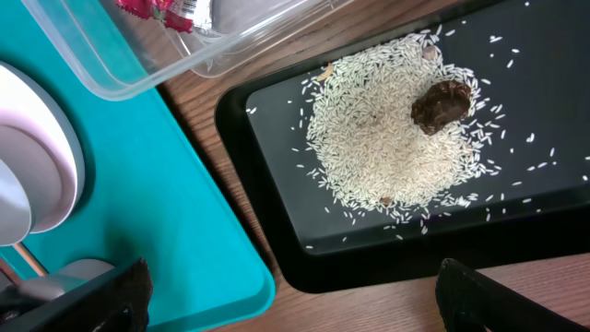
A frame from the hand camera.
required vertical gripper shift to the black tray at [539, 88], wrist frame: up by 33 millimetres
fingertips nearer the teal tray at [154, 215] or the white plate at [31, 113]: the teal tray
the black tray at [539, 88] depth (from camera): 209 millimetres
